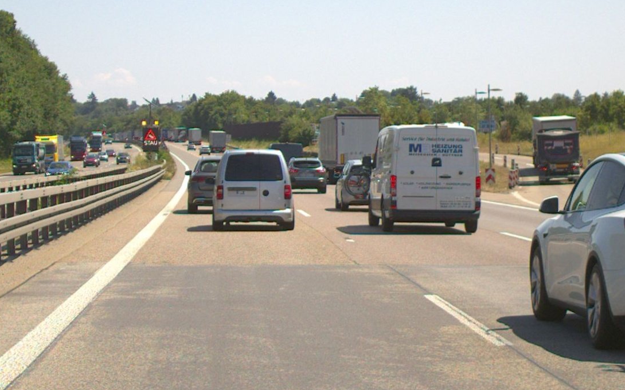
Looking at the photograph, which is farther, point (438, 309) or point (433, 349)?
point (438, 309)

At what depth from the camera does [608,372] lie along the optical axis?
1401cm

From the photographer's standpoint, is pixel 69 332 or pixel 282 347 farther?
pixel 69 332

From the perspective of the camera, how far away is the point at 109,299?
2094cm

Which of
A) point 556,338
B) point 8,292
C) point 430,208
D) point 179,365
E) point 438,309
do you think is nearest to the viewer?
point 179,365

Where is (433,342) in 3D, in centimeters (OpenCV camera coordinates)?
(99, 121, 1619)

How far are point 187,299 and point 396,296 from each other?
2279mm

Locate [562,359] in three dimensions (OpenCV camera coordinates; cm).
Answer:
(189, 123, 1491)

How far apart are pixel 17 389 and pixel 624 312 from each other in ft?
16.5

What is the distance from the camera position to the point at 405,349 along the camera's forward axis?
51.5 ft

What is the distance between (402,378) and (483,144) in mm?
26891

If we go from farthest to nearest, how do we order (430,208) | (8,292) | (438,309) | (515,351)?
1. (430,208)
2. (8,292)
3. (438,309)
4. (515,351)

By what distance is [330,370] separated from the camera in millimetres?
14072

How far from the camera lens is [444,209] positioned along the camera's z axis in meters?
40.0

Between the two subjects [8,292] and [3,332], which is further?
[8,292]

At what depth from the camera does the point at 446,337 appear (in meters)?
16.6

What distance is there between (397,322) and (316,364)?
387 centimetres

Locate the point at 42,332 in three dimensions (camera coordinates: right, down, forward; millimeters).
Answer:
(-2363, 1200, 17163)

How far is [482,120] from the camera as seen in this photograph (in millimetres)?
40274

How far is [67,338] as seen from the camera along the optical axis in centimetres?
1656

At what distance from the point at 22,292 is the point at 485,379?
9.65 meters

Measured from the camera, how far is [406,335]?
16.9 m

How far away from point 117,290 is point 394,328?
5.45 metres
